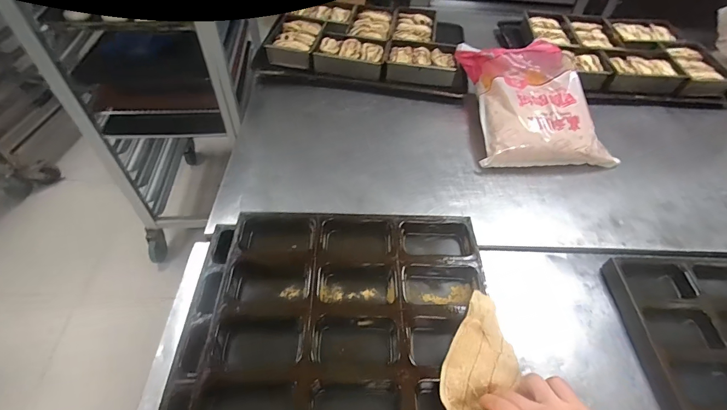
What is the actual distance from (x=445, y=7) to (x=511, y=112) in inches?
83.30

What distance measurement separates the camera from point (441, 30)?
1145 millimetres

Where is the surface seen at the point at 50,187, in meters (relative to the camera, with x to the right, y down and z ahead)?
(-1.504, -0.083, 1.773)

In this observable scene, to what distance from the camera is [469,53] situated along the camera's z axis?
936 millimetres

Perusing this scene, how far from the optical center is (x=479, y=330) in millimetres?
484

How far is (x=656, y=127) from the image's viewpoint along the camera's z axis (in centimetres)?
92.5

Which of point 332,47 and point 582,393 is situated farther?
point 332,47

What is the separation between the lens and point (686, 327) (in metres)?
0.625

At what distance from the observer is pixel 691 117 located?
91.9cm

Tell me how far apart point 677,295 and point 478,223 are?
1.179 feet

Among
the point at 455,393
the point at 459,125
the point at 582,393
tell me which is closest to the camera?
the point at 455,393

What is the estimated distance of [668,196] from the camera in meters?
0.785

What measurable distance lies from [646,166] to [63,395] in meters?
2.115

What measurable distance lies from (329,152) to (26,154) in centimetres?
161.8

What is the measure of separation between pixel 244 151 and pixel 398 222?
416mm

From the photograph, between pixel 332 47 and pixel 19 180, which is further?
pixel 19 180

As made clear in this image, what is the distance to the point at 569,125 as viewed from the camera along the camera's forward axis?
79.2 centimetres

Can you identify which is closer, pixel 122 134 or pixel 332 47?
pixel 332 47

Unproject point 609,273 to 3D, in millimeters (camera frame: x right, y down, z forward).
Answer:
(450, 125, 675)

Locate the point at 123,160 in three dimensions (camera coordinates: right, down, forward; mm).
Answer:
(-806, -148, 1242)

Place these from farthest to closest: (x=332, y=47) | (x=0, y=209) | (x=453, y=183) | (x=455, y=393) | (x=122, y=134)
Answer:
(x=0, y=209)
(x=122, y=134)
(x=332, y=47)
(x=453, y=183)
(x=455, y=393)

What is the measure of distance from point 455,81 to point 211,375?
0.857 metres

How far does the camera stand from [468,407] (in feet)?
1.559
